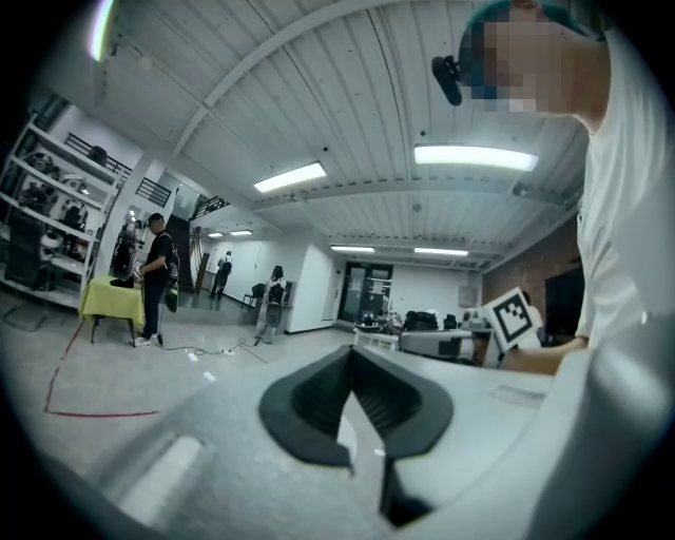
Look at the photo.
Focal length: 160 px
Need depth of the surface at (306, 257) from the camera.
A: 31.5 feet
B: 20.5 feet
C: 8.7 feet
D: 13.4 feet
D
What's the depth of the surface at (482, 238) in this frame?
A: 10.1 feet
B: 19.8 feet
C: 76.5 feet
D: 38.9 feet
A
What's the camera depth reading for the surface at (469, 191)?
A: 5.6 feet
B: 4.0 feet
A
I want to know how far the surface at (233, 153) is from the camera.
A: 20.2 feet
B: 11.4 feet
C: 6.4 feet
C
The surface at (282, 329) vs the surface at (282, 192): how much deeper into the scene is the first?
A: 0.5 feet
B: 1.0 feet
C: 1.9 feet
C
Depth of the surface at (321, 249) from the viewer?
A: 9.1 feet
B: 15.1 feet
B
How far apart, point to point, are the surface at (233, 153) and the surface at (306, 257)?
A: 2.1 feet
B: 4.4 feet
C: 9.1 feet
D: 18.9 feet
C
